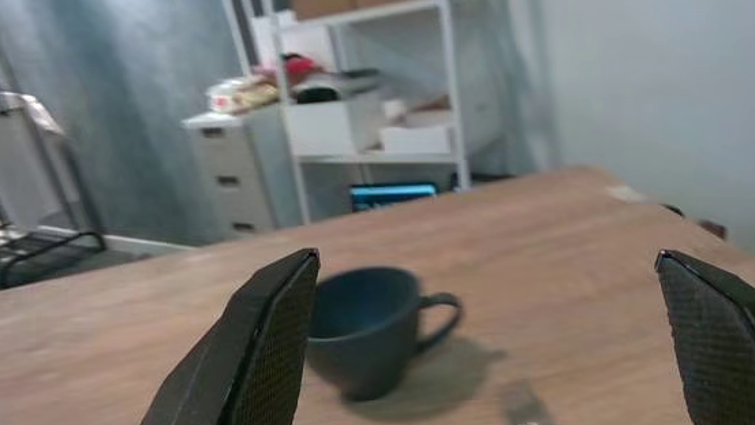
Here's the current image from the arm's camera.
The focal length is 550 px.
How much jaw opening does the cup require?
Roughly 89 millimetres
